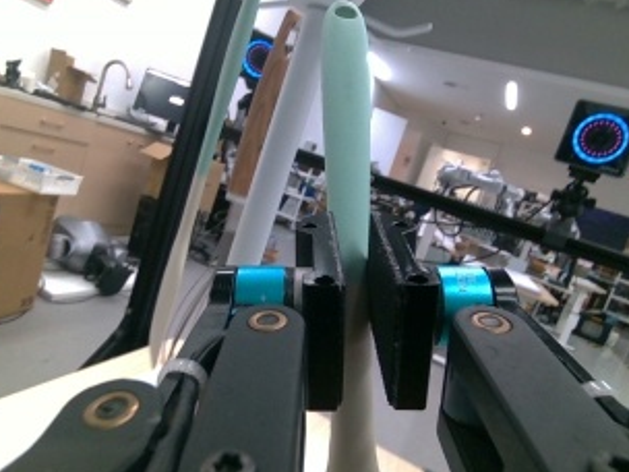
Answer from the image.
Distance of the surface at column 555, row 230 from the lens? I need it in metres.
=> Approx. 0.94 m.
How far from the camera would you say the surface at column 547, row 266 is? I need it in metres.
=> Approx. 3.62 m.
The surface at column 346, row 145 and the surface at column 73, row 199: which is further from the camera?
=> The surface at column 73, row 199.
Now determine: the surface at column 193, row 104 or the surface at column 350, row 243, which is farther from the camera?
=> The surface at column 193, row 104.
Compute the depth of the surface at column 7, row 218 in camera coordinates. I need it in metres.
=> Approx. 1.59 m.
How far do you reckon the surface at column 193, row 104 is from the surface at column 547, row 266? I need it in metres.
=> Approx. 3.29 m.
